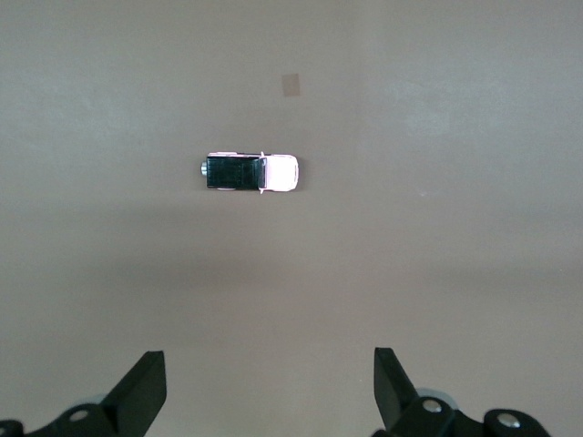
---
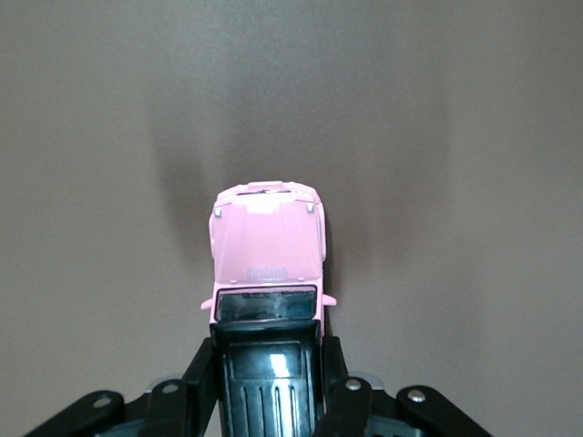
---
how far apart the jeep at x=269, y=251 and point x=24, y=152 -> 0.131 meters
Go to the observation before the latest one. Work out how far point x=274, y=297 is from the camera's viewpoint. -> 0.553 meters
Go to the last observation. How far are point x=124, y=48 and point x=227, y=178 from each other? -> 0.075 meters
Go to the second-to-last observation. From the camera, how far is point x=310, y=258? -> 0.539 meters
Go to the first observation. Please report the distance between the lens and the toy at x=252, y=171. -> 0.480 meters
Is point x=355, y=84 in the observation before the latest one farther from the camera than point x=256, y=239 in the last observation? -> yes
